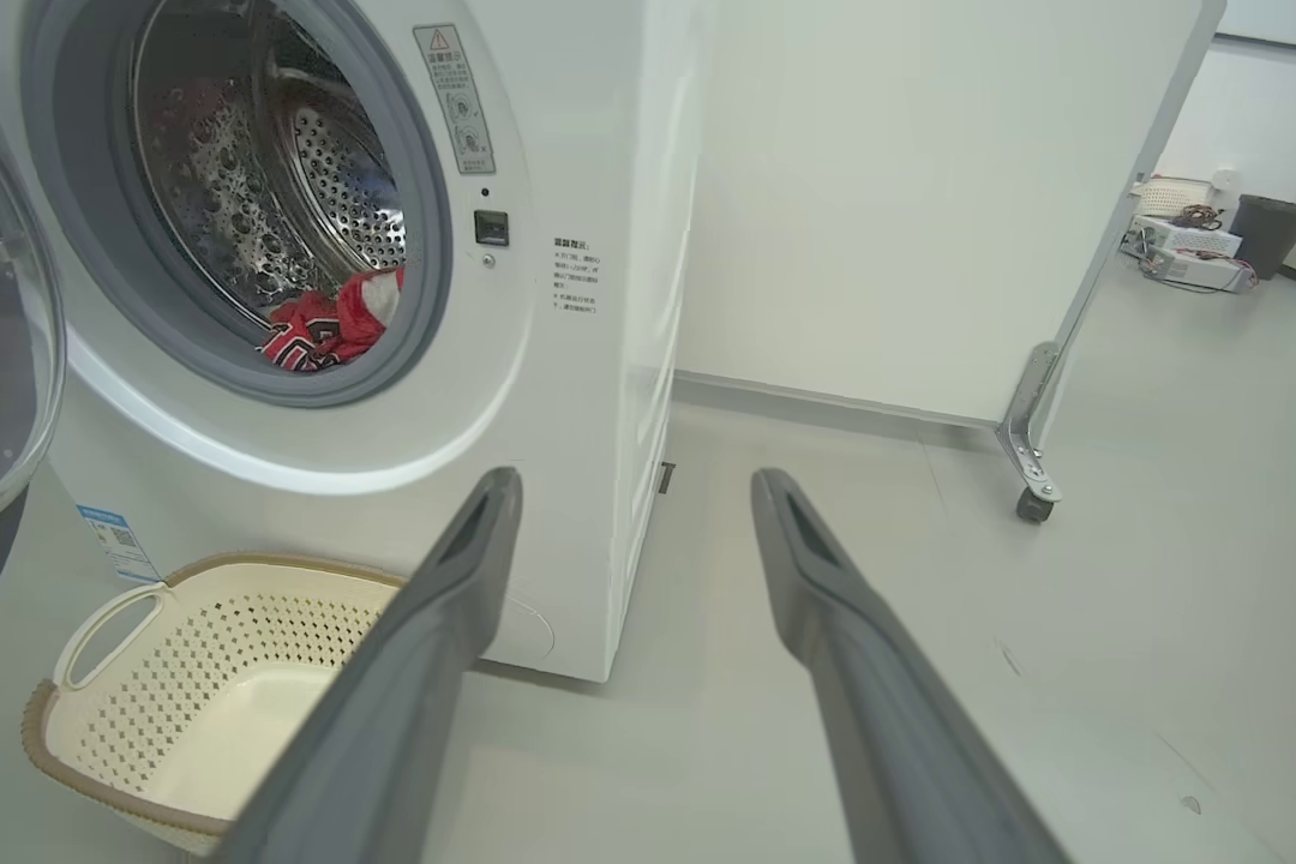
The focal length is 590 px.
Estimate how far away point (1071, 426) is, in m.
1.10
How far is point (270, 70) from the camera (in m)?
0.65
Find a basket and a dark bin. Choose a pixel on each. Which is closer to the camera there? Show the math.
Basket: at (162, 733), depth: about 49.0 cm
Dark bin: at (1261, 226), depth: about 198.7 cm
Comparison: 49.0 < 198.7
Closer: basket
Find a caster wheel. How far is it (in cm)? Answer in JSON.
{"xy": [1031, 508], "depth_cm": 85.2}
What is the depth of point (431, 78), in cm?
31.8
